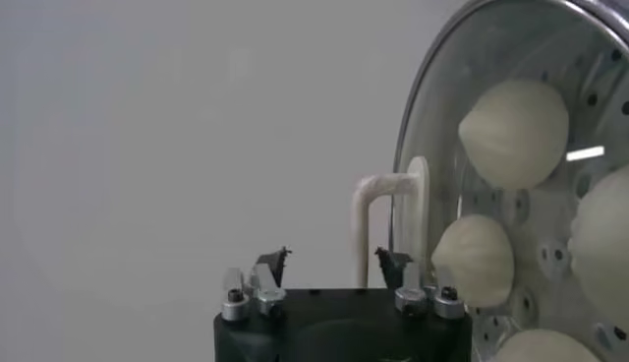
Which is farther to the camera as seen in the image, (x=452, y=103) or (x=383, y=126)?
(x=383, y=126)

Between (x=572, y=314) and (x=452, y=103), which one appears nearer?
(x=572, y=314)

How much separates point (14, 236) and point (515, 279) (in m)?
0.628

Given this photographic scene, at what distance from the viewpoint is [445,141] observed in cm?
29.8

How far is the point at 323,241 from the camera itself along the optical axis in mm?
516

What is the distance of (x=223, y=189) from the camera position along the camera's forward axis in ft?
1.681

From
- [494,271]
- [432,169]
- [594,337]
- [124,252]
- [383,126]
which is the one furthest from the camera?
[383,126]

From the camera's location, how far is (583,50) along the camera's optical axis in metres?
0.194

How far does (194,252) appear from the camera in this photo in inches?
19.27

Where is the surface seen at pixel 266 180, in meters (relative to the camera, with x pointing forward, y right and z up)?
(0.523, -0.080, 0.003)

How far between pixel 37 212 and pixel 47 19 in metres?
0.312

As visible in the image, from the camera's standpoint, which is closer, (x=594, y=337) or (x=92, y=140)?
(x=594, y=337)

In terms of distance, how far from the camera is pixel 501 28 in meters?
0.206

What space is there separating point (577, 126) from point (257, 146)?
42.1cm

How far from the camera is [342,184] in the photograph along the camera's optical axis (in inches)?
21.02

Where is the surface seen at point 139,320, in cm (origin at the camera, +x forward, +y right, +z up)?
(46.2, -25.5, -19.8)

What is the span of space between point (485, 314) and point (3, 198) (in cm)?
64.9

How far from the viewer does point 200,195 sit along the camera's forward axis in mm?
506

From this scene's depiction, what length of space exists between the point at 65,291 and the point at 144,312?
11.4 centimetres

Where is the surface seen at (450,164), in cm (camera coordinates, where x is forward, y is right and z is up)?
(30.5, 12.7, 1.7)

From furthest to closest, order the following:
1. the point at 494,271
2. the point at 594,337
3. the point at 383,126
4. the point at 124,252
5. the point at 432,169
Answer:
1. the point at 383,126
2. the point at 124,252
3. the point at 432,169
4. the point at 494,271
5. the point at 594,337

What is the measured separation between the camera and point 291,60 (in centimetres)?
56.8

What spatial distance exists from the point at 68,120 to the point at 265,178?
1.047ft
